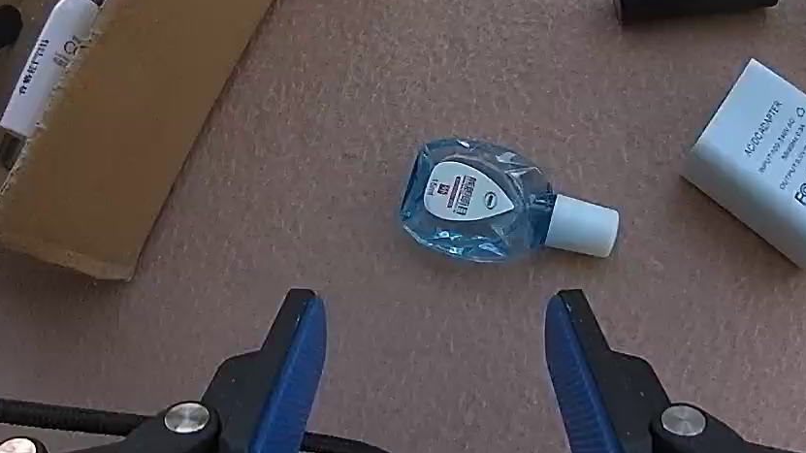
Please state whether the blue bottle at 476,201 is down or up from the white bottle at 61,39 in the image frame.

down

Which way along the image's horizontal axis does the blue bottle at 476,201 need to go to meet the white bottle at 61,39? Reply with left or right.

left

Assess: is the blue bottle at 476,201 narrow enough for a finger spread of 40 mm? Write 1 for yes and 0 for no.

1

